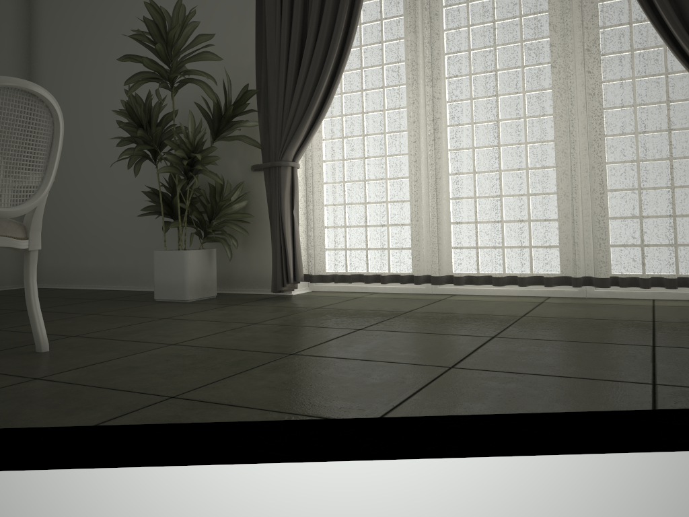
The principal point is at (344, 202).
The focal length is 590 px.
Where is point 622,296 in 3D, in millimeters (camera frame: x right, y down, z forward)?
(1673, 568, 3580)

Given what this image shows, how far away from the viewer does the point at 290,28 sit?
4.19m

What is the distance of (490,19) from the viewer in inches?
145

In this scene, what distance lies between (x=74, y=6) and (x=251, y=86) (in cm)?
227

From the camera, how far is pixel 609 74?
135 inches

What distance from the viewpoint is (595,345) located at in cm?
222

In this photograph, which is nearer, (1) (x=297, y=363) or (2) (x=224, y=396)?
(2) (x=224, y=396)

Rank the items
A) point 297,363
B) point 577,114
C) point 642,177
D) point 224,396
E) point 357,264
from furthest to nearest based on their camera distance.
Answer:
point 357,264, point 577,114, point 642,177, point 297,363, point 224,396

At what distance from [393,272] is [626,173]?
1.55 m

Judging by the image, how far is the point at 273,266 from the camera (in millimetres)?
4180

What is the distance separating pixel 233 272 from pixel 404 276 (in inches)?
57.3

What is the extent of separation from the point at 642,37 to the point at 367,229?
198cm

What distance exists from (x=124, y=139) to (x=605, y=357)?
3255mm

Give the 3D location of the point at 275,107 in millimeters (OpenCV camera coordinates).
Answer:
(-486, -669, 4189)

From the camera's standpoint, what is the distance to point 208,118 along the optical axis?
4143 mm

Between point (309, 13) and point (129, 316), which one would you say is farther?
point (309, 13)

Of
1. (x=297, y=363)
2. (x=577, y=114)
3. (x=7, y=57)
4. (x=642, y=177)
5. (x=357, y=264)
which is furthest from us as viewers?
(x=7, y=57)

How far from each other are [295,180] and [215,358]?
2.06 metres

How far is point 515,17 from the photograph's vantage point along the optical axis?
3.59m

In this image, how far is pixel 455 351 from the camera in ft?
7.19

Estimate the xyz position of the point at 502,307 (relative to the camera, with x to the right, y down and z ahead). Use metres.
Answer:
(0.88, 0.59, 3.33)

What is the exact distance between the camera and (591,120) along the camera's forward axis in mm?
3382

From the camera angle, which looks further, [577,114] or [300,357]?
[577,114]
